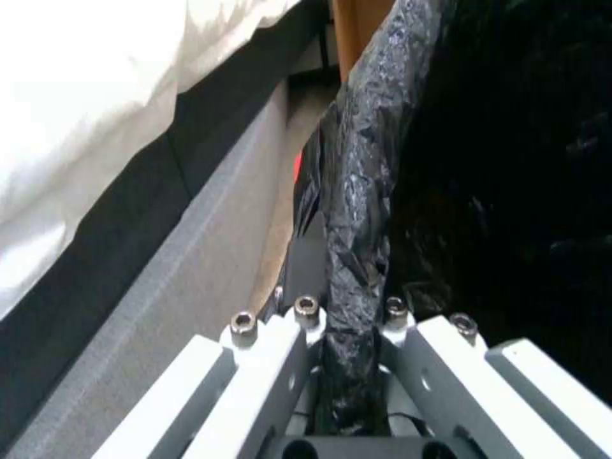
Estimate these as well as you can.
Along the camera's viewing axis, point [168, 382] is 74 mm out.
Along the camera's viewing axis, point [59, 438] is 265 mm out.
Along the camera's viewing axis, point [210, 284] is 443 mm out.
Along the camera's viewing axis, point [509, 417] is 62 mm out.
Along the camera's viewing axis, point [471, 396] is 67 mm out.
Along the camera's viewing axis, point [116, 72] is 265 mm out.
